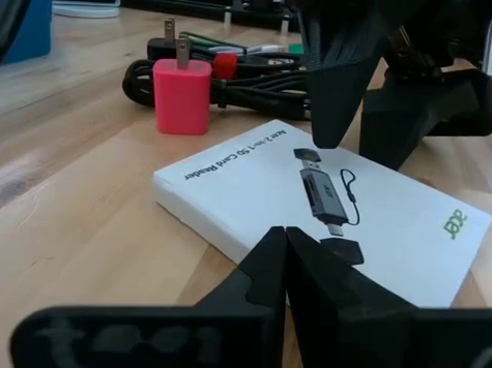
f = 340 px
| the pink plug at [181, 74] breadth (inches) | 1.3 |
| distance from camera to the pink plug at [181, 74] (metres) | 0.198 |
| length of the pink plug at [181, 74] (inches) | 2.3 |
